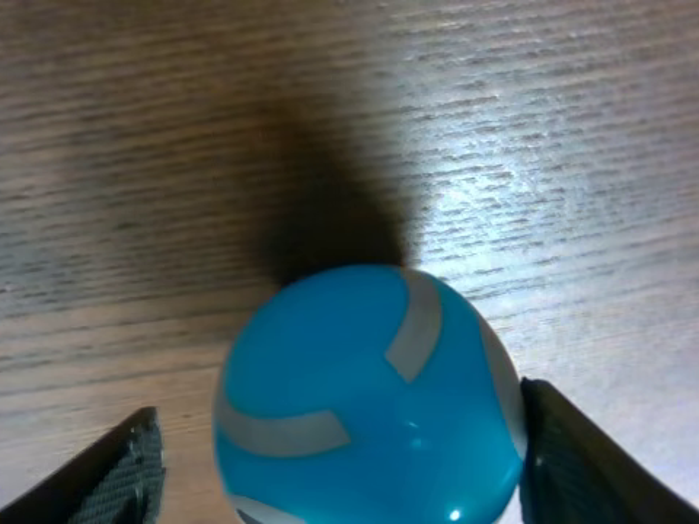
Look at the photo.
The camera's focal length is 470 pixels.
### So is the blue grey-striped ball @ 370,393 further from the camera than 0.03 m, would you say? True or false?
true

